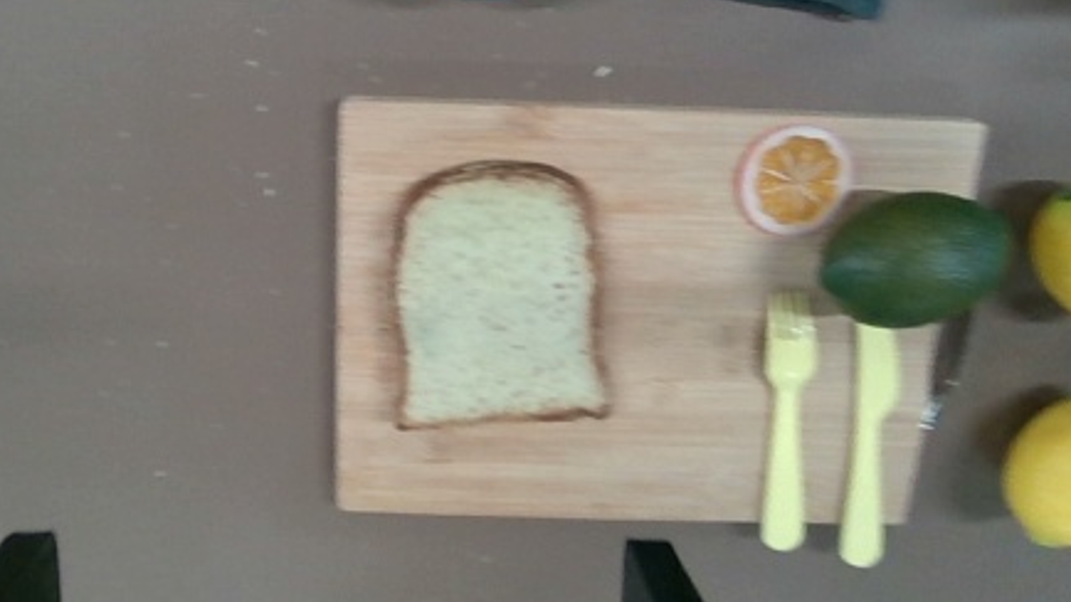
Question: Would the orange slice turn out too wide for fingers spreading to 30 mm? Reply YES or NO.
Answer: YES

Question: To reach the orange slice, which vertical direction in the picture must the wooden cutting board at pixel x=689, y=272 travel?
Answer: up

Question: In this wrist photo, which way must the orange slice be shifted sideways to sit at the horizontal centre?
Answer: left

